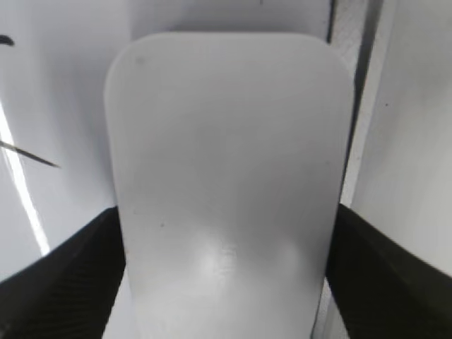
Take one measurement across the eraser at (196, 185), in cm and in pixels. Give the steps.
Physical size: about 6.4 cm
Edge pixels: (115, 185), (340, 185)
Size in the image = 340 - 115 = 225 px
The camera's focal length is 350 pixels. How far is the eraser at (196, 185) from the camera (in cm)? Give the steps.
Distance = focal length * physical size / size in the image = 350 * 6.4 / 225 = 10.0 cm
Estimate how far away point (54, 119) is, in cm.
12.1
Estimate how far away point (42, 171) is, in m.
0.131
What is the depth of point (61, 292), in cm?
7.7
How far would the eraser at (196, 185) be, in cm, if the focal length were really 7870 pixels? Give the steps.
Distance = focal length * physical size / size in the image = 7870 * 6.4 / 225 = 223.9 cm
